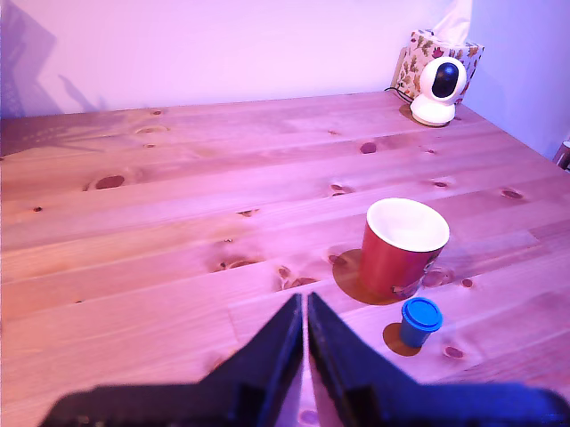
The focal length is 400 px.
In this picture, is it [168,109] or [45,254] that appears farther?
[168,109]

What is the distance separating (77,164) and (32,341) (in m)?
0.303

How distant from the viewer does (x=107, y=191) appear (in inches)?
21.48

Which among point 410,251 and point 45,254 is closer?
point 410,251

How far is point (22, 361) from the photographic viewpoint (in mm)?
352

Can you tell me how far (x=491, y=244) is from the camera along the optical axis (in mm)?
530

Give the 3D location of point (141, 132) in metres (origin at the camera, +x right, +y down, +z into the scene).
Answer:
(-0.246, -0.143, 0.678)

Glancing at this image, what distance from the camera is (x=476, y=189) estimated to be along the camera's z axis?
0.629 meters

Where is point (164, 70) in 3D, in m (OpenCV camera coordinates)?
(-0.216, -0.257, 0.707)

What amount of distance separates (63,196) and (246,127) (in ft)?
1.053

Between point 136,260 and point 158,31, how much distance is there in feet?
1.357

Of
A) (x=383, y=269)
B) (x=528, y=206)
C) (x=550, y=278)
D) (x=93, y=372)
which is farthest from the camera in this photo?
(x=528, y=206)

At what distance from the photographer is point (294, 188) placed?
0.591 m

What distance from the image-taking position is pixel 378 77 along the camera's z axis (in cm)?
87.2

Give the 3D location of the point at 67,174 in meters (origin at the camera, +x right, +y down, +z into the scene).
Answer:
(-0.310, -0.059, 0.569)

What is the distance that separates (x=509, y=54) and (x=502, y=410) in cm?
103.1

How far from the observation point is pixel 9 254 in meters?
0.444

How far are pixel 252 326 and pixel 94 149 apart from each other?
406 millimetres

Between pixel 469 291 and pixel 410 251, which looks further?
pixel 469 291

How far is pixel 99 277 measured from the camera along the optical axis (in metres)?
0.432

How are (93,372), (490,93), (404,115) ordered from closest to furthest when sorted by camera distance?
(93,372), (404,115), (490,93)

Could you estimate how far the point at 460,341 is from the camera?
0.408 metres

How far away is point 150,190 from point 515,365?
0.477 m
